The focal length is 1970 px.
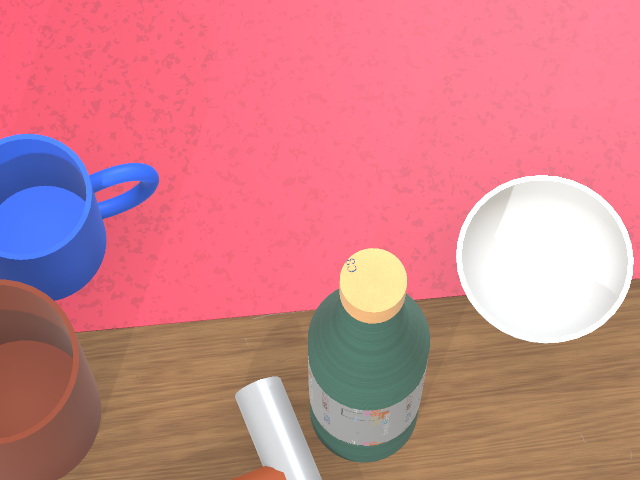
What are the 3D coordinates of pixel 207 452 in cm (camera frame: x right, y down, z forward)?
(-6.2, 11.7, 108.7)

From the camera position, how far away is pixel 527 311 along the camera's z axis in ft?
3.634

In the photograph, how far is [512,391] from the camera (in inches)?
43.22

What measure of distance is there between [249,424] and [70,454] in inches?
3.85

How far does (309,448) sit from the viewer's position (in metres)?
1.087

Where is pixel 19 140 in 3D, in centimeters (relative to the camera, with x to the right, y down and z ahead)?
(-16.3, -5.4, 106.7)

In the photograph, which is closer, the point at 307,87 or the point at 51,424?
the point at 51,424

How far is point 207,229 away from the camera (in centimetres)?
112.9

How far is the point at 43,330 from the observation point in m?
1.076

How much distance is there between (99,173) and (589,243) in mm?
279

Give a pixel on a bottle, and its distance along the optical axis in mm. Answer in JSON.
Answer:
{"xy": [367, 360], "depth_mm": 930}

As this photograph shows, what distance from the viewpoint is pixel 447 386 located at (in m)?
1.099

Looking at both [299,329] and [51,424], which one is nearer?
[51,424]

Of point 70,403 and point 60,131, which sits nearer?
point 70,403

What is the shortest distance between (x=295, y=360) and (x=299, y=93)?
0.531ft

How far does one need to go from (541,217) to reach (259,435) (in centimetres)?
20.6

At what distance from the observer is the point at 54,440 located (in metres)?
1.015

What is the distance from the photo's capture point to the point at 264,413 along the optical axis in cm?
106.7

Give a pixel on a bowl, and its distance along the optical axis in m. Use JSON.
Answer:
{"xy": [544, 259], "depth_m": 1.118}
